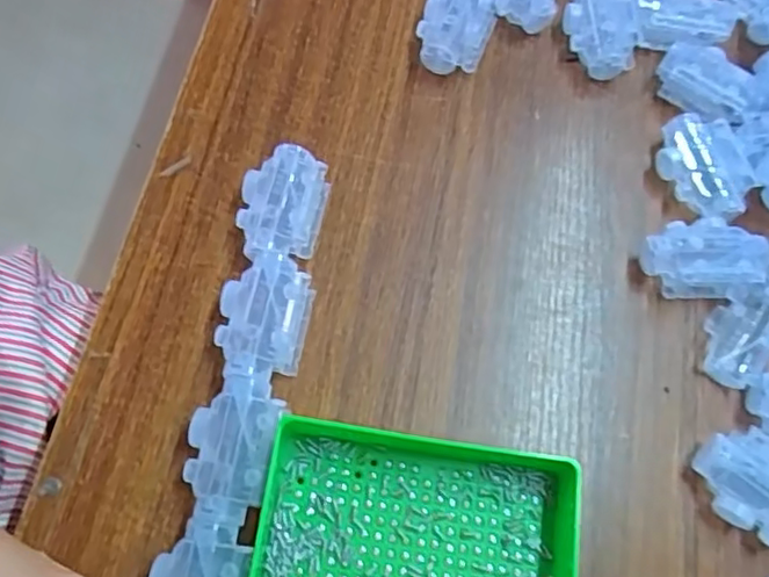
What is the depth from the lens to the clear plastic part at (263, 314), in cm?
35.7
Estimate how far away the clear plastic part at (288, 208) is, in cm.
38.2
